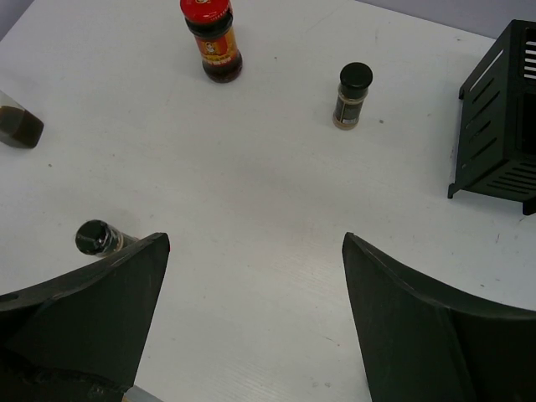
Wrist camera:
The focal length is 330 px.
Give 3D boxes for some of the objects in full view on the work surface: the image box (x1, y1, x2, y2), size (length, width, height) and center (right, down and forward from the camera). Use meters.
- spice jar: [332, 63, 373, 130]; [0.039, 0.038, 0.103]; [0.114, -0.139, 0.459] m

